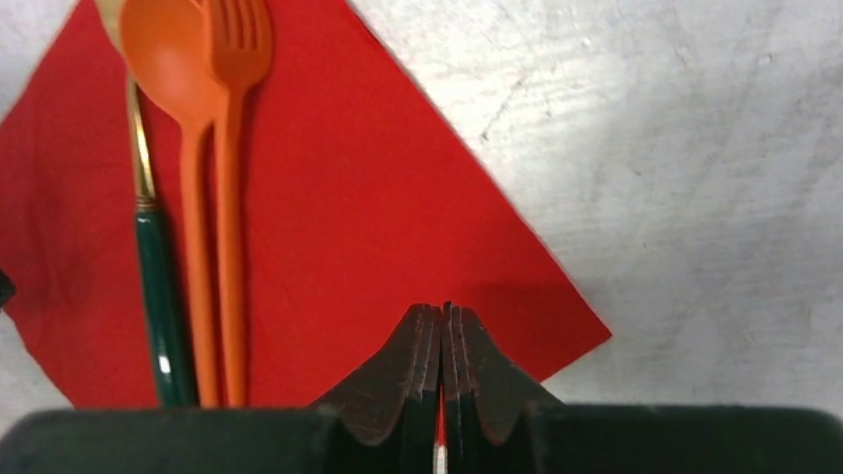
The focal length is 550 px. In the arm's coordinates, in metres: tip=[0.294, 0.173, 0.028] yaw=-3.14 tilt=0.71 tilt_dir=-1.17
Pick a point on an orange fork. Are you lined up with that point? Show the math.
Orange fork: pixel (229, 27)
Going straight down, the gripper lands at: (458, 284)
Gap right in the image ≈ -0.067 m
Gap up in the image ≈ 0.077 m
Image right, in the arm's axes = (cos(yaw), sin(yaw)) = (cos(-3.14), sin(-3.14)) = (-1.000, -0.002)
Image up, in the arm's axes = (-sin(yaw), cos(yaw)) = (0.002, -1.000)
Move = gap right × image right + gap up × image up = -0.067 × (-1.000, -0.002) + 0.077 × (0.002, -1.000) = (0.067, -0.077) m
Goal = tip + move = (0.294, 0.173) + (0.067, -0.077) = (0.361, 0.096) m
Length of the move = √(0.067² + (-0.077)²) = 0.102 m
Lined up (within 0.02 m)? 0.102 ≥ 0.02, so no
